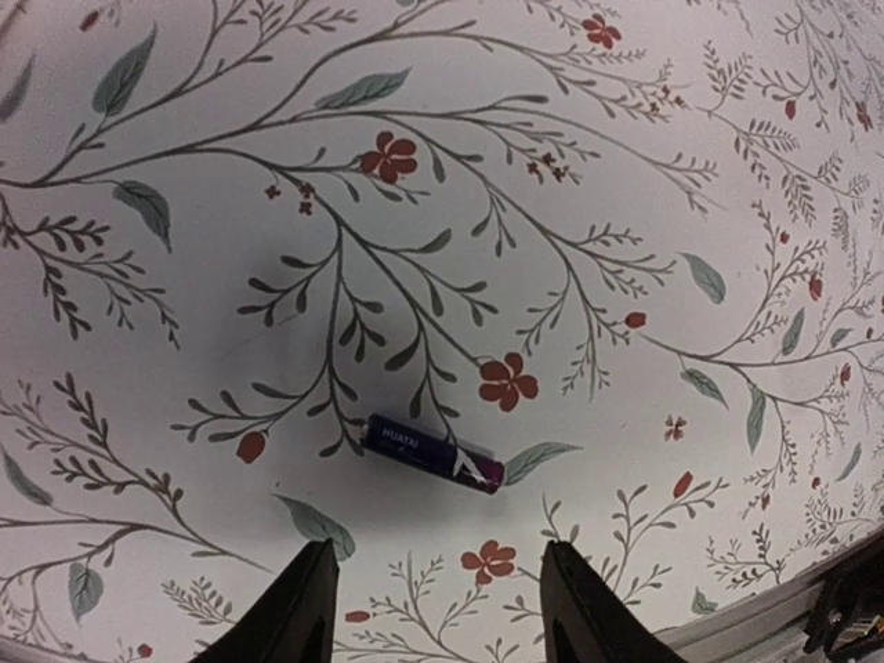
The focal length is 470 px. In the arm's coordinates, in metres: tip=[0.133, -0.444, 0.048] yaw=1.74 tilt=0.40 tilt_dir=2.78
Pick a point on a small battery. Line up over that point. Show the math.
Small battery: at (388, 438)
Going straight down, the gripper lands at: (408, 486)
Gap right in the image: about -0.007 m
Gap up in the image: about 0.019 m
Image right, in the arm's axes = (cos(yaw), sin(yaw)) = (cos(1.74), sin(1.74)) = (-0.168, 0.986)
Image up, in the arm's axes = (-sin(yaw), cos(yaw)) = (-0.986, -0.168)
Move = gap right * image right + gap up * image up = -0.007 * (-0.168, 0.986) + 0.019 * (-0.986, -0.168) = (-0.018, -0.010) m
New position = tip + move = (0.133, -0.444) + (-0.018, -0.010) = (0.115, -0.454) m
Distance to move = sqrt((-0.018)^2 + (-0.010)^2) = 0.021 m
Already lined up (within 0.02 m)? 0.021 >= 0.02, so no
